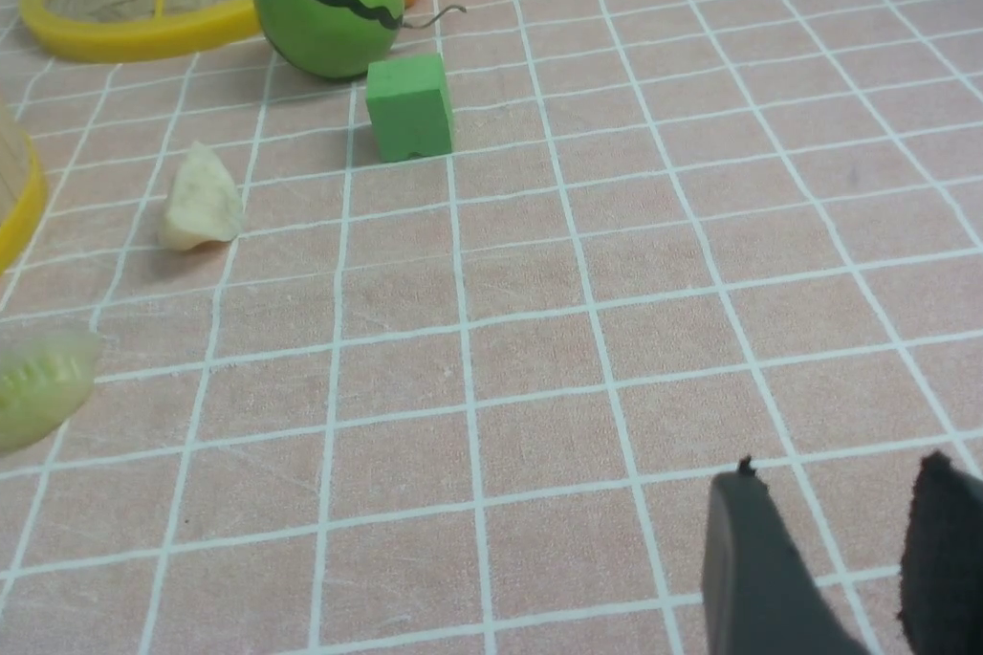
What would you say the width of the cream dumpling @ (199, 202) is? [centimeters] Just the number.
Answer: 3
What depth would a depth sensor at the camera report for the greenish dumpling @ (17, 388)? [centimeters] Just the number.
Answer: 30
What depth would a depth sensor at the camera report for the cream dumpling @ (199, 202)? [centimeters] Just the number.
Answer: 38
